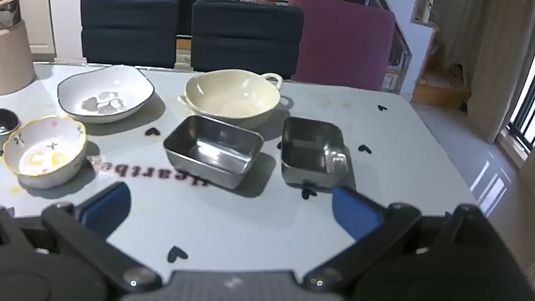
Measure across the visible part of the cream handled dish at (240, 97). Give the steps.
Actual span ≈ 17.9 cm
Edge pixels: (184, 92), (278, 102)
Span in the image = √((278 - 184)² + (102 - 92)²) = 95 px
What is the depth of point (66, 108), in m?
0.558
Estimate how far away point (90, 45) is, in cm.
109.4
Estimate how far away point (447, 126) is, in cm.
217.4
